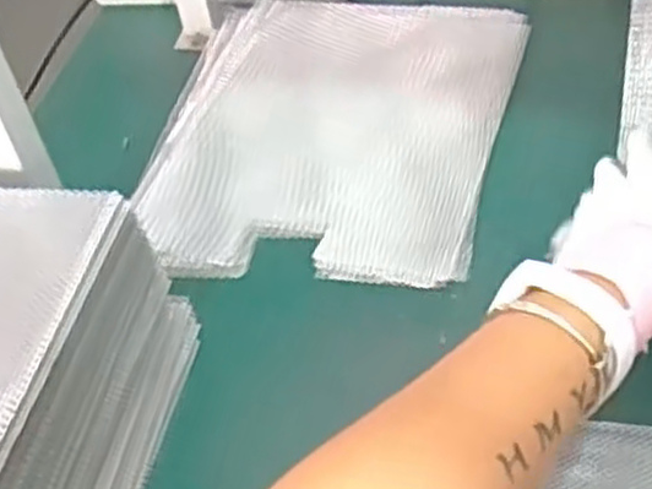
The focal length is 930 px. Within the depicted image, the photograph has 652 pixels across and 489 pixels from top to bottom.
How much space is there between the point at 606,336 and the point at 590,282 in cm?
2.7

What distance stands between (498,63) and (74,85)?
381 millimetres

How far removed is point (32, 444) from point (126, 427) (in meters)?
0.10

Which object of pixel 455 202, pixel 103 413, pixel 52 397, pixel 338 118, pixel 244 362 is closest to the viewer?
pixel 52 397

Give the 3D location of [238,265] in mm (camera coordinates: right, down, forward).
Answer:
(-63, 15, 678)

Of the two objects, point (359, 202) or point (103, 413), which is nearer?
point (103, 413)

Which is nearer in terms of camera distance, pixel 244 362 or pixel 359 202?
pixel 244 362

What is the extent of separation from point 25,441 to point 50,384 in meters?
0.03

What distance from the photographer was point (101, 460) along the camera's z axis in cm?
53.7

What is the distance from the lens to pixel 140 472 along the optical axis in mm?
569

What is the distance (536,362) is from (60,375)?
0.825 ft

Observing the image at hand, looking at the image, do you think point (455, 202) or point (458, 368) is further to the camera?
point (455, 202)

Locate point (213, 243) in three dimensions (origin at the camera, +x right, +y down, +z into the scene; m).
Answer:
(-0.081, -0.001, 0.687)

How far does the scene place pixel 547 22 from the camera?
2.753 feet

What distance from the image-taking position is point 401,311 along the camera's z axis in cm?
63.4

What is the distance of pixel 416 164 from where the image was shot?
28.36 inches

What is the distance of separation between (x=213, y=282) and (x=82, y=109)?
0.867 ft

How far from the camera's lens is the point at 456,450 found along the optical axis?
0.33 m

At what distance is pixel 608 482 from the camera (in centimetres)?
52.5

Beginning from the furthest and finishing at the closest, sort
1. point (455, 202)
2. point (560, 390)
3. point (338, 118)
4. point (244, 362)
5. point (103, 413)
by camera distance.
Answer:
point (338, 118)
point (455, 202)
point (244, 362)
point (103, 413)
point (560, 390)

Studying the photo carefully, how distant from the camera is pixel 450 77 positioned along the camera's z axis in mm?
784

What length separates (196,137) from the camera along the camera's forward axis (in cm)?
77.3

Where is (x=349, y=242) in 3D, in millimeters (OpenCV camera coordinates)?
(18, -2, 676)
